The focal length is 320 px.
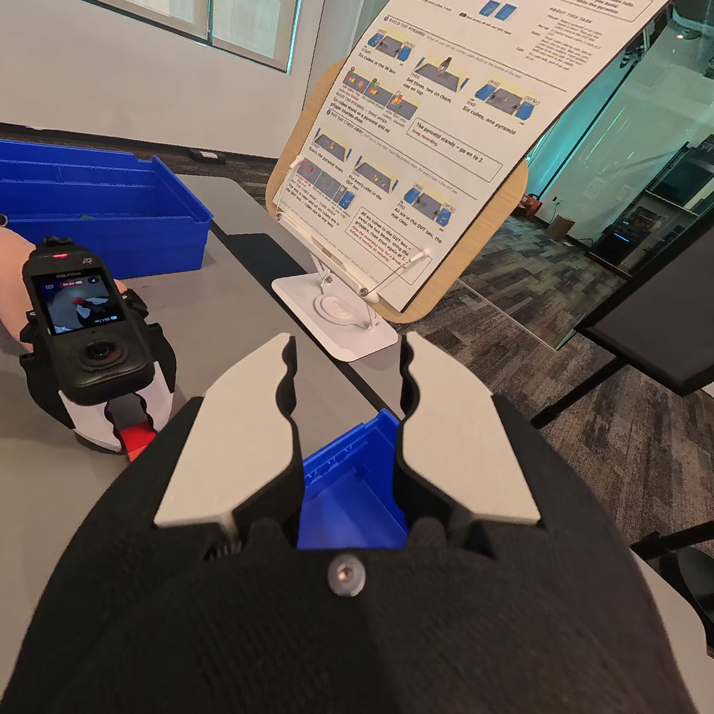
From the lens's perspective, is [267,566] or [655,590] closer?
[267,566]

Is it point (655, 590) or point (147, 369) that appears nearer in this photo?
point (147, 369)

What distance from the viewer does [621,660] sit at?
46 mm

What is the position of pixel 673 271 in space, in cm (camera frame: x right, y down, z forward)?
(57.2, -15.7, 58.6)

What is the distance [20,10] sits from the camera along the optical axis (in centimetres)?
169.1

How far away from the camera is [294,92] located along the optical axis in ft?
9.764

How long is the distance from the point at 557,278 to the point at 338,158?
4449mm

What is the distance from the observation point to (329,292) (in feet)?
2.052

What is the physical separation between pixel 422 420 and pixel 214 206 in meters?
0.803

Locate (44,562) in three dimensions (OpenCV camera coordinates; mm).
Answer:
(-242, 159, 245)

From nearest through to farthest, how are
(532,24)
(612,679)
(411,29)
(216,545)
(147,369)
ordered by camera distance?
(612,679) → (216,545) → (147,369) → (532,24) → (411,29)

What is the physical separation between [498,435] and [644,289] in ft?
2.495

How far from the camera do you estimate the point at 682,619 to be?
16.39 inches

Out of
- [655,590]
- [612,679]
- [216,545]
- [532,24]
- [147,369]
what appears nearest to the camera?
[612,679]

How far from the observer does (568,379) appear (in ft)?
7.479

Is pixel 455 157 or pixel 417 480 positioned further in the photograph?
pixel 455 157

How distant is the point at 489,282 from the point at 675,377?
2613 millimetres

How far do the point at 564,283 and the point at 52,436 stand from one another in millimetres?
4732

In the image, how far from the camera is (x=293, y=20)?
2.623m

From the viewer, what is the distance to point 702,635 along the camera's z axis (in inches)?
16.16

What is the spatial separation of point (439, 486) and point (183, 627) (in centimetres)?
4.9

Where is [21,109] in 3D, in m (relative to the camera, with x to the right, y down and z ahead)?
(-2.094, -1.544, 1.926)

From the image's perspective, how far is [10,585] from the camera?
23.1 centimetres
